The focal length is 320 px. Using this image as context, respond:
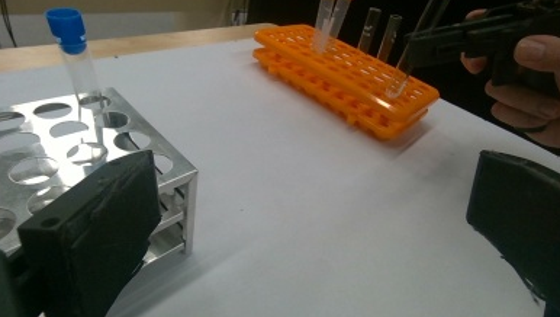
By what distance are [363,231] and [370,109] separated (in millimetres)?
175

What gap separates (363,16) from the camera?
1.21m

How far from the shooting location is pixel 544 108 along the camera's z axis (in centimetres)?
26.7

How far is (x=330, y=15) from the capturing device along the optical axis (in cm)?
39.6

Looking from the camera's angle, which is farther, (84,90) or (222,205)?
(222,205)

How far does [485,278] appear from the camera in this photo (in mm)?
253

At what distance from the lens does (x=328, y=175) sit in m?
0.31

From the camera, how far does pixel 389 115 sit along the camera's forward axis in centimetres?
34.9

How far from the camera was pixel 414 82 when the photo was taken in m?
0.42

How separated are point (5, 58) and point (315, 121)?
15.16 inches

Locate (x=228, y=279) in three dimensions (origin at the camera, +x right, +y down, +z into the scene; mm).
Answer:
(-34, 79, 206)

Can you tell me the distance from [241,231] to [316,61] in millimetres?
260

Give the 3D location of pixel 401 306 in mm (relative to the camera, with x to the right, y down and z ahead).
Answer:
(84, 102, 219)

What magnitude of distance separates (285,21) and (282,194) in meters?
1.35

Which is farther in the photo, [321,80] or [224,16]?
[224,16]

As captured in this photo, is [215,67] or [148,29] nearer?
[215,67]

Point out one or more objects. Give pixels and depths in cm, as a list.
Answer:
- orange rack (343, 69): 40.0 cm

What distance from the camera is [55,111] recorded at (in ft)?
0.63
